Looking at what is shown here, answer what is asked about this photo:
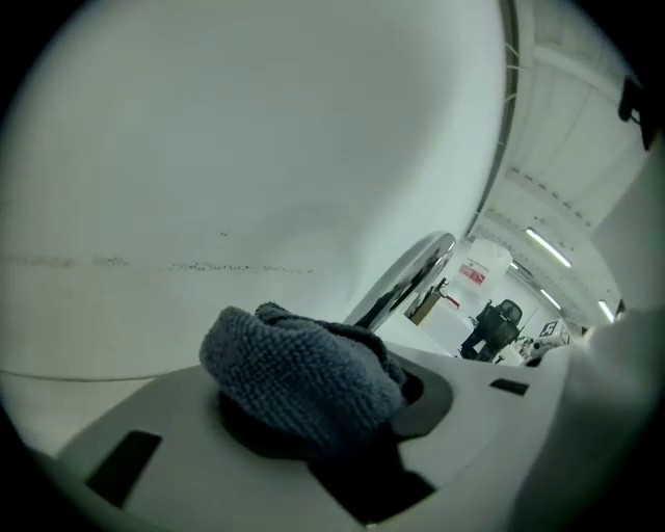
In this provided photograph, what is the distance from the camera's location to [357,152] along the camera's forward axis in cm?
10.7

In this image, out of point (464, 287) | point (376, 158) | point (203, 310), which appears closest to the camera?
point (203, 310)

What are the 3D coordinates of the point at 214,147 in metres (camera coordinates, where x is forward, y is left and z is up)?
(0.052, 0.054, 0.055)

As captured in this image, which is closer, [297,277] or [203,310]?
[203,310]

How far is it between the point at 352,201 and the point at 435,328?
995 millimetres

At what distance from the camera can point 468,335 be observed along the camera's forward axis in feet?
2.287

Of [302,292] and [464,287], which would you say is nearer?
[302,292]

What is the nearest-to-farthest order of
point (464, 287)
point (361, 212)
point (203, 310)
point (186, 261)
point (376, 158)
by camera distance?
point (186, 261) < point (203, 310) < point (376, 158) < point (361, 212) < point (464, 287)

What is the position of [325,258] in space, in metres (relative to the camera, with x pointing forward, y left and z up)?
(0.159, 0.006, 0.008)

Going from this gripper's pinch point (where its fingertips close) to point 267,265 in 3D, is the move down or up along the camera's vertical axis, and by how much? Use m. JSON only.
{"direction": "up", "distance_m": 0.054}

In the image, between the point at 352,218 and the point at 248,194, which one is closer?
the point at 248,194

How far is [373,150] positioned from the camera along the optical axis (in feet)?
0.376

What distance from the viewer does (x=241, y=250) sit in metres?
0.094

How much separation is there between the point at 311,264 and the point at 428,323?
3.226ft

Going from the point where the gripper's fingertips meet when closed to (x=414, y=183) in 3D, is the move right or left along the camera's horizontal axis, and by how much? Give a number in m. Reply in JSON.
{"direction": "right", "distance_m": 0.109}

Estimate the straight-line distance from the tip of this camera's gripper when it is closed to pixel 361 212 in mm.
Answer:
120

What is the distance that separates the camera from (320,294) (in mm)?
194

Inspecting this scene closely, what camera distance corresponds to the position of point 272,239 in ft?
0.346

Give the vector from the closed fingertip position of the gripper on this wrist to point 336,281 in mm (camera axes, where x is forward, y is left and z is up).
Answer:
(91, 3, 34)

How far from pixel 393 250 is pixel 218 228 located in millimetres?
271

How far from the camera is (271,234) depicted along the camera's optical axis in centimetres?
10.3

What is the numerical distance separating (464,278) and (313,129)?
1053mm

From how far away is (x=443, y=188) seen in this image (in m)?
0.283

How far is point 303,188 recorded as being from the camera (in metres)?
0.098

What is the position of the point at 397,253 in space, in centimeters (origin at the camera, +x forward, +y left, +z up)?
(30.3, -13.3, 2.7)

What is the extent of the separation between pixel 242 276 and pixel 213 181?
0.067 m

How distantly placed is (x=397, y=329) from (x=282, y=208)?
21.06 inches
